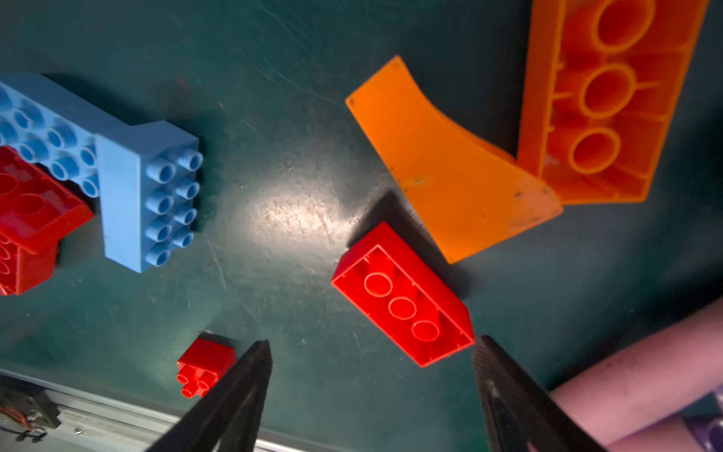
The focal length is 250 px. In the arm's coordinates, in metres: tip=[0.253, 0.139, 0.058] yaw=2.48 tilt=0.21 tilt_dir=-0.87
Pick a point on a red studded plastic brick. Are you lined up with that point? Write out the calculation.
Red studded plastic brick: at (385, 280)
Going straight down, the gripper lands at: (370, 301)
Offset right in the image ~ 0.006 m
Offset up in the image ~ 0.010 m
Image right, in the arm's axes = (cos(yaw), sin(yaw)) = (cos(2.48), sin(2.48)) = (-0.789, 0.614)
Image up, in the arm's axes = (-sin(yaw), cos(yaw)) = (-0.614, -0.789)
Move = offset right * image right + offset up * image up = 0.006 * (-0.789, 0.614) + 0.010 * (-0.614, -0.789) = (-0.011, -0.004) m
New position = tip + move = (0.253, 0.139) + (-0.011, -0.004) = (0.242, 0.135) m
Length of the move = sqrt((-0.011)**2 + (-0.004)**2) = 0.012 m
Lined up (within 0.02 m)? 0.012 < 0.02, so yes
